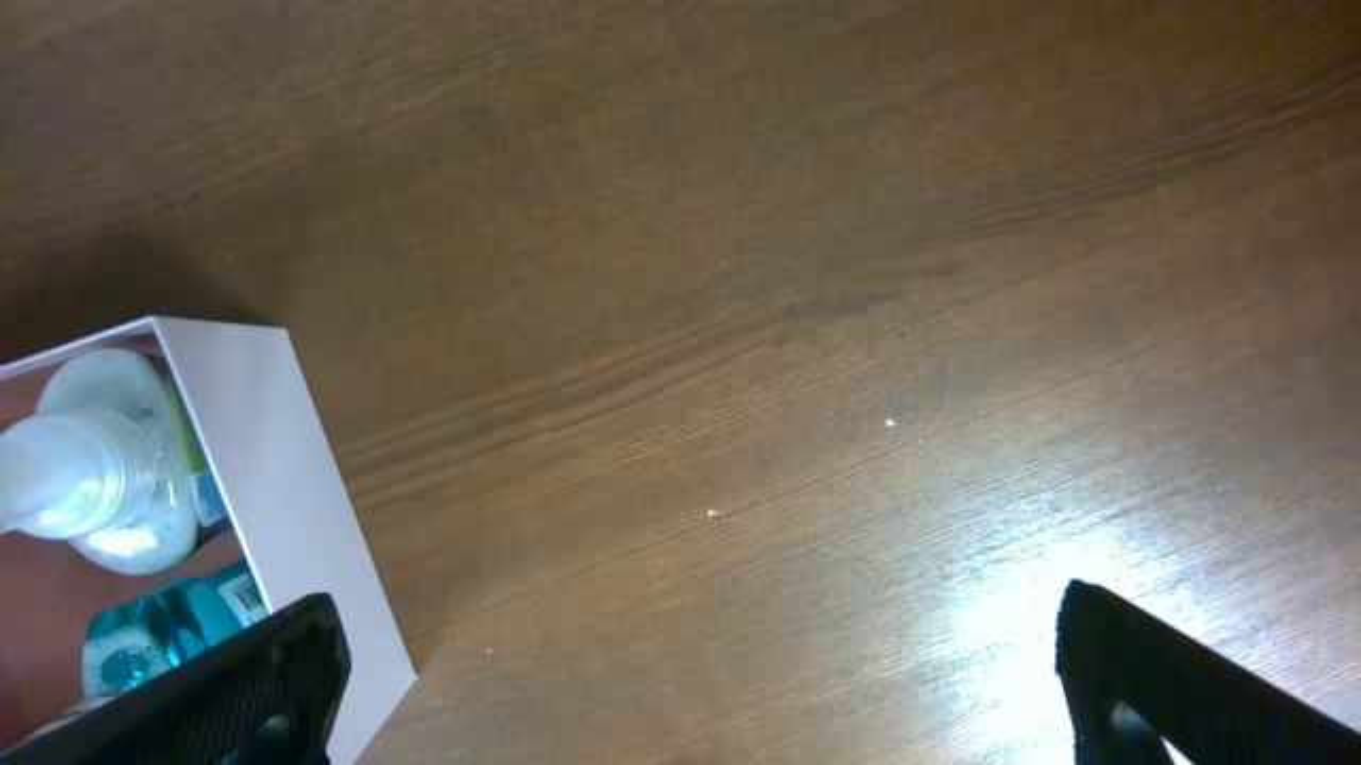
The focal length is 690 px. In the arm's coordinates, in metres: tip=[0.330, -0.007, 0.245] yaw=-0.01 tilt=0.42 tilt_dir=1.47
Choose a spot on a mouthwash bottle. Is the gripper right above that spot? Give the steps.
Mouthwash bottle: pixel (149, 634)
Going straight down, the gripper lands at: (657, 443)
Gap right in the picture ≈ -0.171 m
Gap up in the picture ≈ -0.053 m
Picture right, in the arm's axes = (cos(yaw), sin(yaw)) = (cos(-0.01), sin(-0.01)) = (1.000, -0.010)
Picture up, in the arm's axes = (-sin(yaw), cos(yaw)) = (0.010, 1.000)
Move = gap right × picture right + gap up × picture up = -0.171 × (1.000, -0.010) + (-0.053) × (0.010, 1.000) = (-0.172, -0.051) m
New position = tip + move = (0.330, -0.007) + (-0.172, -0.051) = (0.158, -0.058) m
Distance to move = √((-0.172)² + (-0.051)²) = 0.179 m
Lined up (within 0.02 m)? 0.179 ≥ 0.02, so no
